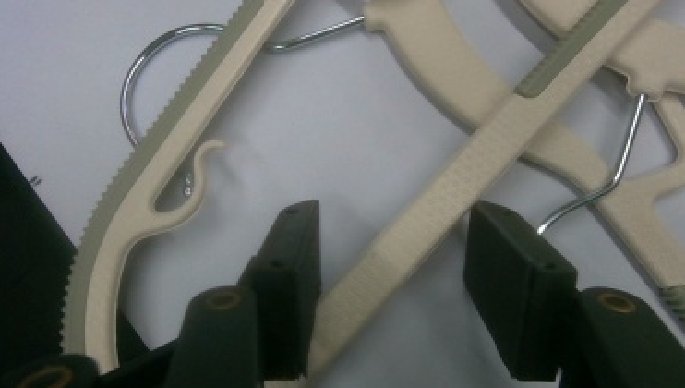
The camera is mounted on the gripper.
How far is the surface at <215, 143> located from the surface at <239, 150>? No need to be exact.
=> 7 millimeters
At what distance from the camera does the surface at <189, 265> appear?
A: 52 millimeters
B: 113 millimeters
=> B
Need depth of the surface at <239, 150> from the camera.
A: 120 millimeters
B: 64 millimeters
=> A
Is the surface at <678, 143> nearer than 200 millimeters to the camera or not?
A: No
B: Yes
=> B
Compute the norm of the vector from the surface at <189, 265> to the surface at <372, 235>.
A: 27 millimeters
B: 14 millimeters
C: 52 millimeters
=> C
